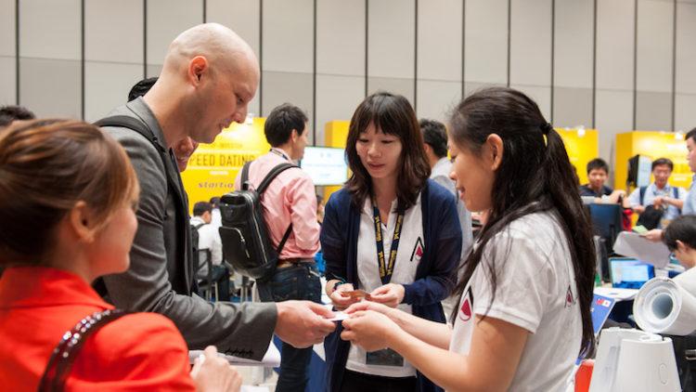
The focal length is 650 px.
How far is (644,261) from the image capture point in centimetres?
521

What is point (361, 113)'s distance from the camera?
2.53m

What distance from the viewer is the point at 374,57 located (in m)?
11.6

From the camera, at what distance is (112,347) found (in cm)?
86

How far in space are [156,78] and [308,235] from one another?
138 centimetres

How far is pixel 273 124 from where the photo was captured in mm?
3916

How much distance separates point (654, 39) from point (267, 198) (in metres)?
12.2

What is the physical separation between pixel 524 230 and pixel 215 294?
6.37 metres

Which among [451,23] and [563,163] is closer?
[563,163]

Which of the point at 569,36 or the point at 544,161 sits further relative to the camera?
the point at 569,36

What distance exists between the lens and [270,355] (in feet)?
5.75

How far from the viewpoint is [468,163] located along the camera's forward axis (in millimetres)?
1533

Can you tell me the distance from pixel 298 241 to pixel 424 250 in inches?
50.4

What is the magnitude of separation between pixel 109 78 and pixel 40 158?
10184 millimetres

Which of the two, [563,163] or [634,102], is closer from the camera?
[563,163]

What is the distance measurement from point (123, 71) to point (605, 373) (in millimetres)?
9623

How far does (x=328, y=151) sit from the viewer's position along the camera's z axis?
1013cm

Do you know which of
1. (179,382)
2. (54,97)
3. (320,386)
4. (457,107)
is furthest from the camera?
(54,97)

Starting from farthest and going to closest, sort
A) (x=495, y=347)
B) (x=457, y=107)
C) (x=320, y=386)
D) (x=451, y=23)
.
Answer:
(x=451, y=23) → (x=320, y=386) → (x=457, y=107) → (x=495, y=347)

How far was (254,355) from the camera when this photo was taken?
5.20 feet

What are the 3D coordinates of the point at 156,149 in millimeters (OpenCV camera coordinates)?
(-443, -108, 1512)

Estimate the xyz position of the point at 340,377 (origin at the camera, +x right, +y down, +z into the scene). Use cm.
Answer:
(-3, 64, 230)

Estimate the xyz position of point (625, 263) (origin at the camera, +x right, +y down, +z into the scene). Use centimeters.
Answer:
(230, 56, 543)
